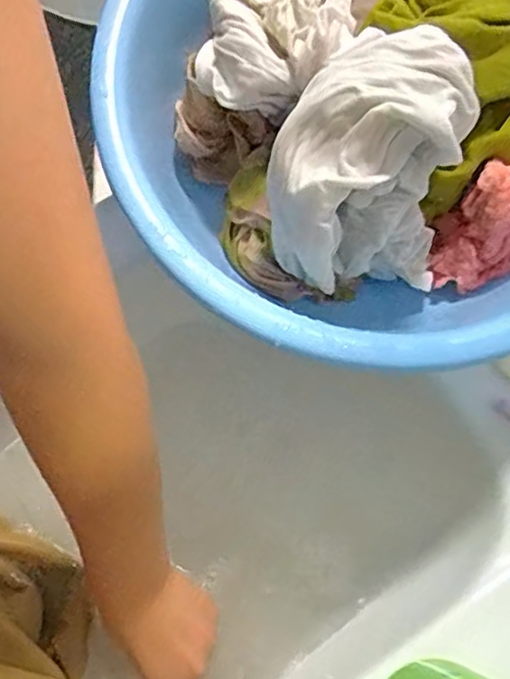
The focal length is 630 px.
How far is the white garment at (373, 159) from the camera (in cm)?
36.3
